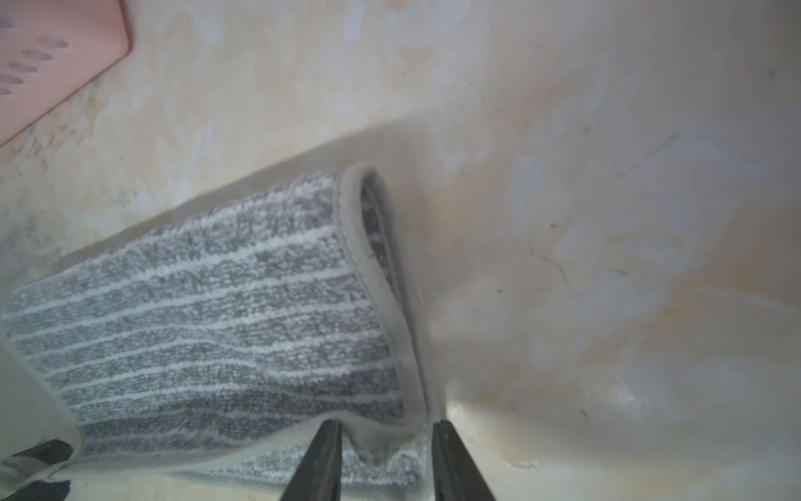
[request] Find the gripper displacement, left-right and up-down in the camera view, that aligns it with the striped cloth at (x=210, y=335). [cm] No need to be exact.
[reply] I'd say 8 cm left and 1 cm up.
[request] Should the jaws be shifted right to match up with the pink basket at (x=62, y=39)? Answer yes or no.
[reply] no
[request] How far up or down in the gripper frame must the TCP shift to be aligned with the pink basket (cm)? No need to be exact.
[reply] Looks like 11 cm up.
[request] How much does the wrist need to advance for the fingertips to be even with the striped cloth (cm)? No need to be exact.
[reply] 3 cm along the approach axis.
[request] how far is the pink basket in front of gripper along the direction its pointing
[cm] No need to be exact.
[reply] That'd be 8 cm.
